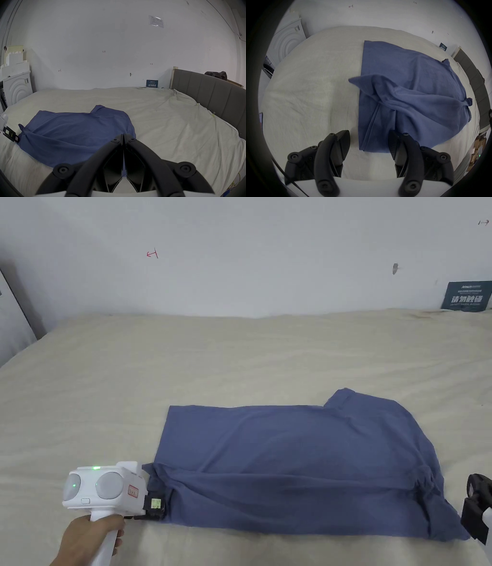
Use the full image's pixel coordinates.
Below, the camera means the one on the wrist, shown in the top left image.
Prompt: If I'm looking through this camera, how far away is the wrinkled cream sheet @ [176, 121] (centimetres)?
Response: The distance from the camera to the wrinkled cream sheet @ [176, 121] is 42.9 cm.

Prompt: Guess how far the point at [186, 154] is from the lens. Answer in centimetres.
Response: From the viewpoint of this photo, the point at [186, 154] is 23.7 cm away.

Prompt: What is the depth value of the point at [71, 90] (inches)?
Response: Looking through the camera, the point at [71, 90] is about 37.8 in away.

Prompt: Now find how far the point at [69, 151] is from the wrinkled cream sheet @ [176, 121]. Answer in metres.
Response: Measured in 3D, the distance from the wrinkled cream sheet @ [176, 121] to the point at [69, 151] is 0.548 m.

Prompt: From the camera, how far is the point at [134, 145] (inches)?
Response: The distance between the lens and the point at [134, 145] is 3.0 in.

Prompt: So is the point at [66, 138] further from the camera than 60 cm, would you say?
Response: Nope

